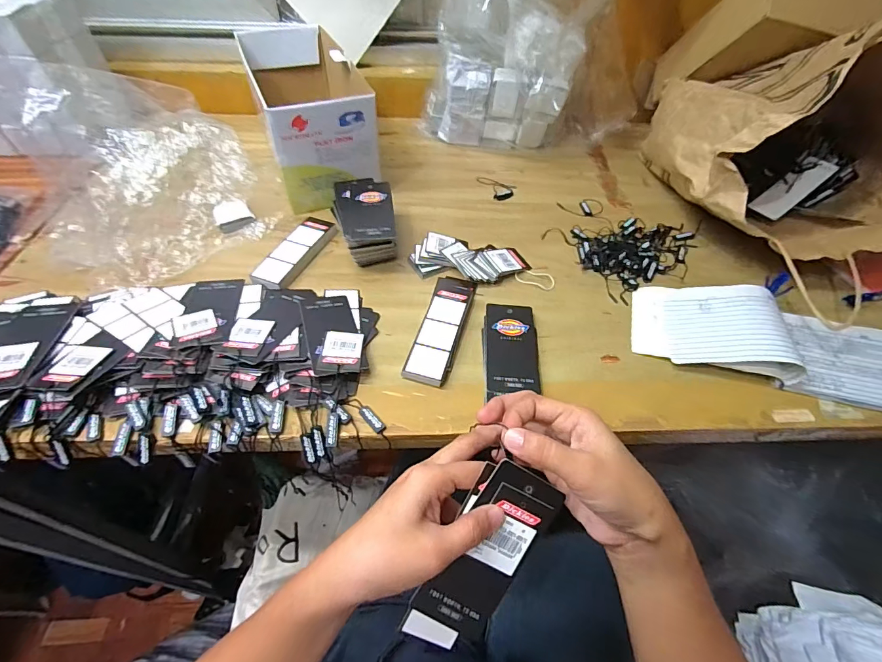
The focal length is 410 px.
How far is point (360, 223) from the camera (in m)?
0.46
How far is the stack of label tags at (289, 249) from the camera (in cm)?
48.0
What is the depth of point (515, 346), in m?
0.40
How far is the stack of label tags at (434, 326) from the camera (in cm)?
41.9
